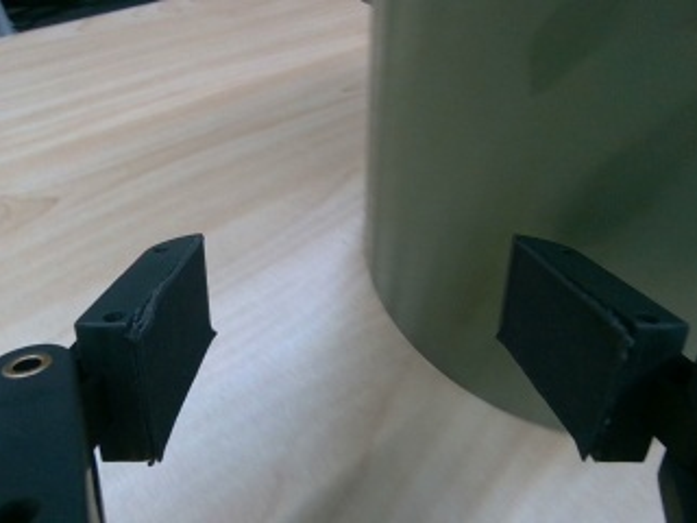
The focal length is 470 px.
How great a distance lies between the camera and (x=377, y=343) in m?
0.18

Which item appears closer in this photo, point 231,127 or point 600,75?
point 600,75

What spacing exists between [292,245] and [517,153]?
11.5 cm

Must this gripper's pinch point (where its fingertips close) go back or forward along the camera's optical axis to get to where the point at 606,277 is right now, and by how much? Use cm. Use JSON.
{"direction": "back", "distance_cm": 2.7}

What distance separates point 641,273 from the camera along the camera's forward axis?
100 millimetres

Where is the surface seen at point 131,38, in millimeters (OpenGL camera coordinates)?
(-151, 155, -318)

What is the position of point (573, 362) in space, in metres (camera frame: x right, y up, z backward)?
(0.039, -0.018, -0.084)

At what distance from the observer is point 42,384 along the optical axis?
6.1cm

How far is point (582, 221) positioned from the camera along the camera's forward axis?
0.10 meters

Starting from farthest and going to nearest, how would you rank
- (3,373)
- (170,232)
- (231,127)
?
(231,127)
(170,232)
(3,373)

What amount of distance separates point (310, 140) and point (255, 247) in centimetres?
8.2

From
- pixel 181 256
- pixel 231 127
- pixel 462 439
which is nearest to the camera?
pixel 181 256

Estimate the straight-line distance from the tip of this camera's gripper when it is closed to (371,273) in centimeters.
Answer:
8.4

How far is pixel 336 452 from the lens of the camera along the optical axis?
151 mm

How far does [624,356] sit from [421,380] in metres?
0.10

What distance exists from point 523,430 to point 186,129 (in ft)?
0.71

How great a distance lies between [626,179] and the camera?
10.6 cm

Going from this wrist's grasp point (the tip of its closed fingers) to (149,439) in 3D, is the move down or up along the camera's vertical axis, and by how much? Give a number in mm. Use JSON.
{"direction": "down", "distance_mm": 21}

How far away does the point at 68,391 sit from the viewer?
0.198 ft

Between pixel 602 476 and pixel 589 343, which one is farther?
pixel 602 476

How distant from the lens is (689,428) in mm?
70

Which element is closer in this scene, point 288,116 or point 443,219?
point 443,219

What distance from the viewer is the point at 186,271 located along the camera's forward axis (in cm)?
8.9

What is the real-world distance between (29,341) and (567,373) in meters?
0.17

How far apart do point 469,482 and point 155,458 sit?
108 mm

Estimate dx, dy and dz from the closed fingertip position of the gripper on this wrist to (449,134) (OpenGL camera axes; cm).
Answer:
(2.3, 4.1, -1.0)

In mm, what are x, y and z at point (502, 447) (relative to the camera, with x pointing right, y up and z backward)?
(50, -61, -157)
